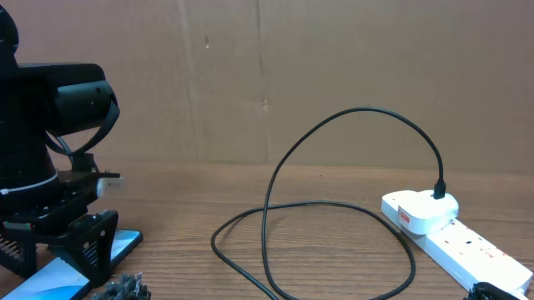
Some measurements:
> If a caption for this image read 'the strip is on the right, the phone is on the left', would the caption contain an error?
no
> Suppose the picture is mirrored top-to-bottom. Is the phone then to the left or right of the strip?
left
